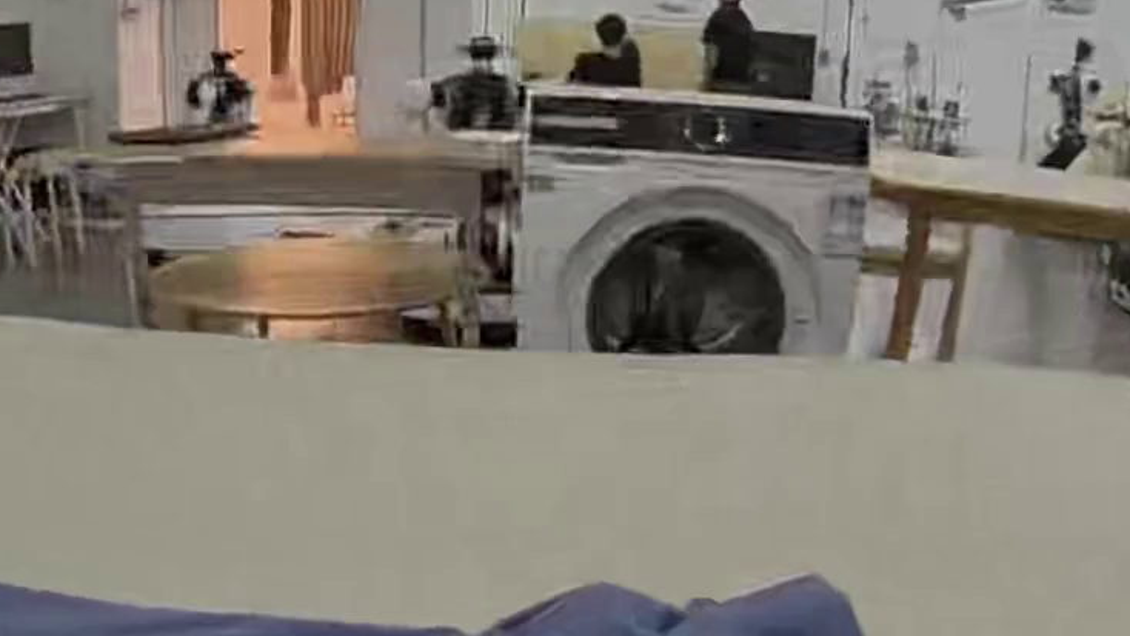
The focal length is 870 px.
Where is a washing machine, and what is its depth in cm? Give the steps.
Location: (676, 217)
Endpoints: (520, 215), (864, 232)
Size in the image = sqrt((864 - 520)**2 + (232 - 215)**2) = 344 px
Real size ~ 58.3 cm
Distance = focal length * real size / size in the image = 870 * 58.3 / 344 = 147.4 cm
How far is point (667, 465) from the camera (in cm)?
69.3
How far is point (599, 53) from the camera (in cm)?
570.7
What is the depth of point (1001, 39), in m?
6.499
